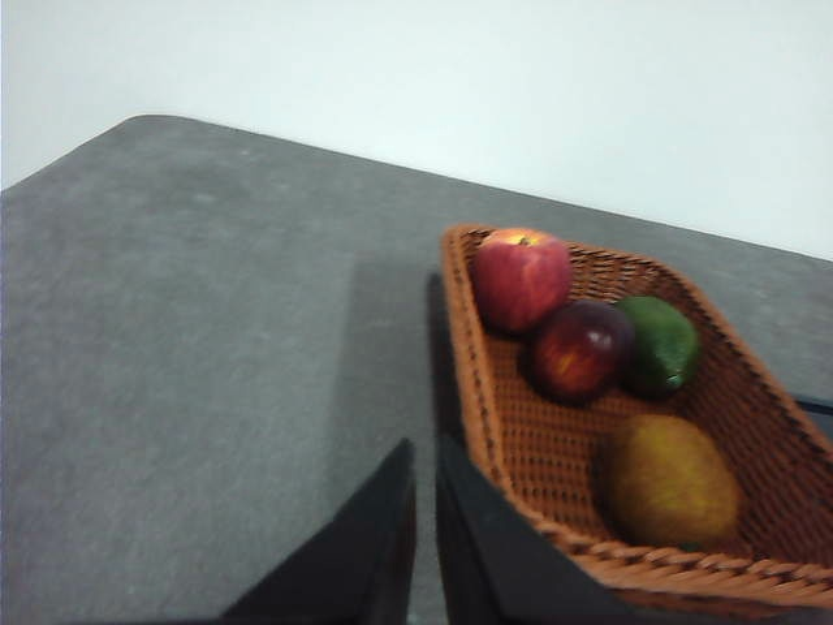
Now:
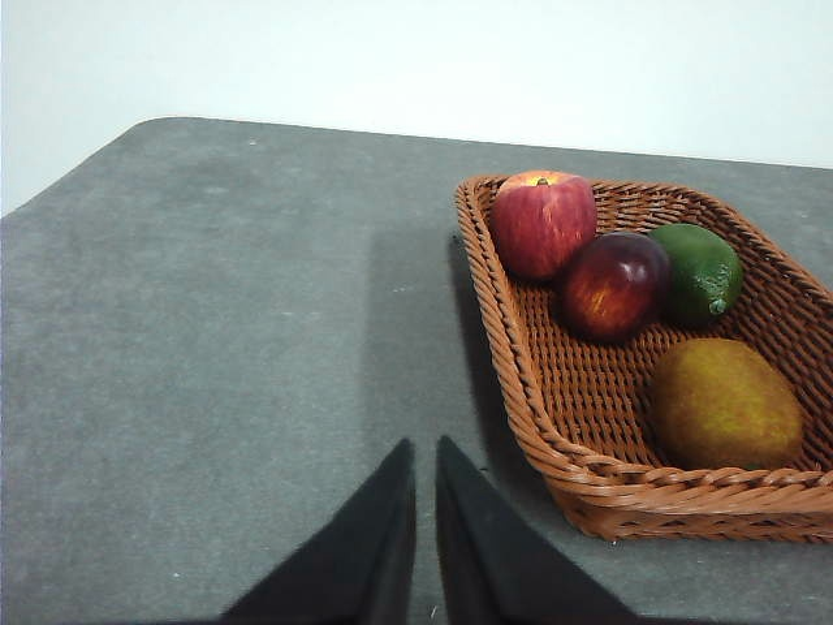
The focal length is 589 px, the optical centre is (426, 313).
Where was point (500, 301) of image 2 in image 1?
[474, 355]
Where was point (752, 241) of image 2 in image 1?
[712, 323]
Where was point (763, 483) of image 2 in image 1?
[698, 566]
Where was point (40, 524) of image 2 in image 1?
[0, 525]
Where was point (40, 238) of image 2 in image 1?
[23, 226]
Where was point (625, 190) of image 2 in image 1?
[600, 256]
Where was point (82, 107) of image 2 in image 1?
[78, 92]
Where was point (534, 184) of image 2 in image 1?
[516, 242]
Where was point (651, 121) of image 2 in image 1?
[630, 186]
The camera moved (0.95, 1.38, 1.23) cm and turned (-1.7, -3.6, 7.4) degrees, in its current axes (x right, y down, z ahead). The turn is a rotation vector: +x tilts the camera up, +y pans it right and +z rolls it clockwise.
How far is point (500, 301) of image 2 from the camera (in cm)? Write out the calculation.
Match in image 1: (474, 355)
Lens distortion: small
With the camera's turn undone = (474, 355) rotated by (1.7, 3.6, -7.4) degrees = (515, 329)
Parallax in y = 329 − 301 = 28 px
Pixels from centre = 329 − 313 = 16 px
Depth = (focal length × move down − pixels from centre × move ahead) / parallax = (589 × 1.38 − 16 × 1.23) / 28 = (812.82 − 19.68) / 28 = 793.14 / 28 = 28.3 cm
